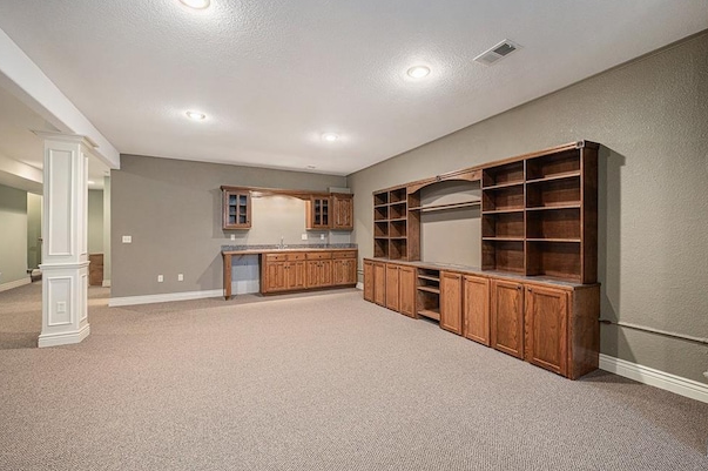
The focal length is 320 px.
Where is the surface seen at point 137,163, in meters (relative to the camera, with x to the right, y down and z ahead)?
(-3.95, -1.31, 5.99)

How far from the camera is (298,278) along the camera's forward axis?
6.63 metres

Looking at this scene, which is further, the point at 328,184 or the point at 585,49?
the point at 328,184

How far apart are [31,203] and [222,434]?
12.0 metres

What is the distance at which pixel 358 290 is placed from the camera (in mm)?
7026

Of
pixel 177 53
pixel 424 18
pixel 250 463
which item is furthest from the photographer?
pixel 177 53

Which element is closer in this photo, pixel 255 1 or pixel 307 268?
pixel 255 1

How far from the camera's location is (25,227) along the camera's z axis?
8.33 m

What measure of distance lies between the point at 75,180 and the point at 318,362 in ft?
11.6

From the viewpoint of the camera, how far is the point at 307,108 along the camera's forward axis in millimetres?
3752

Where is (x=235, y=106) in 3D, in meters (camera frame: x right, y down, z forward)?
(-1.35, -1.47, 3.70)

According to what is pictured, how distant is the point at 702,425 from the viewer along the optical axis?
2.07m

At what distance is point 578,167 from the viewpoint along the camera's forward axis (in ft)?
10.4

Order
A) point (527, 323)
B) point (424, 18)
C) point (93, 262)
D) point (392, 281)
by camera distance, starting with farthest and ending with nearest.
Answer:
point (93, 262), point (392, 281), point (527, 323), point (424, 18)

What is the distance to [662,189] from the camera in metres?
2.57

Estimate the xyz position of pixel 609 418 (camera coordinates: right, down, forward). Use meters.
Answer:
(1.75, 1.25, 2.18)

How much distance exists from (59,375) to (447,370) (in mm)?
3531

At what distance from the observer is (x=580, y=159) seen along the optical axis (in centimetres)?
296

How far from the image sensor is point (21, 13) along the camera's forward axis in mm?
2158

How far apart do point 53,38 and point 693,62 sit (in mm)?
4801

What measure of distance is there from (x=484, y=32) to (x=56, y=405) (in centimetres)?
417

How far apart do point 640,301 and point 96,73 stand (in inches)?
204

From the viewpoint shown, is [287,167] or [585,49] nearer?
[585,49]
